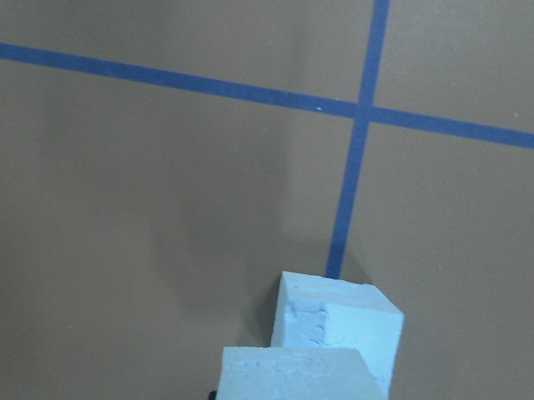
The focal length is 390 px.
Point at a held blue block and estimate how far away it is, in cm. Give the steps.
Location: (292, 376)
Edges: (220, 373), (371, 373)
Apparent size = 371 − 220 = 151 px
Real size ≈ 5.5 cm
Depth = focal length × real size / apparent size = 390 × 5.5 / 151 = 14.2 cm
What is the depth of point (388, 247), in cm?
25.4
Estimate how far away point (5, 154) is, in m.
0.25
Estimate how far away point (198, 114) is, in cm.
24.7
